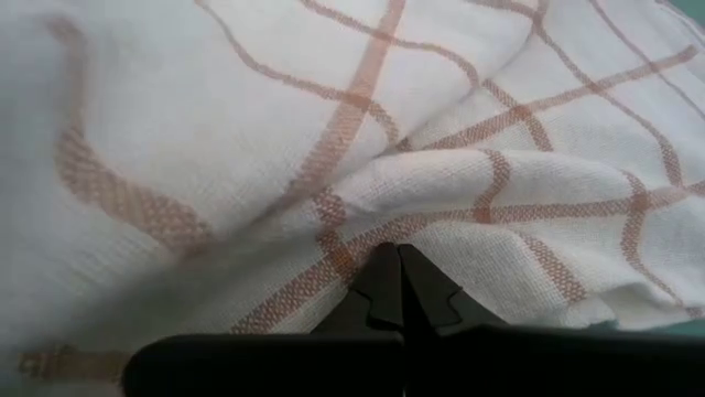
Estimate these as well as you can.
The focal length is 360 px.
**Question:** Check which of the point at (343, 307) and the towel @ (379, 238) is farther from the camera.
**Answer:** towel @ (379, 238)

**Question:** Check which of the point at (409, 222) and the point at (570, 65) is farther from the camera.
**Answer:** point at (570, 65)

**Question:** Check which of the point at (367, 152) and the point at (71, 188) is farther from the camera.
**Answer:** point at (367, 152)

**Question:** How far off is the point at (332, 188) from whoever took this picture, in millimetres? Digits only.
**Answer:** 103

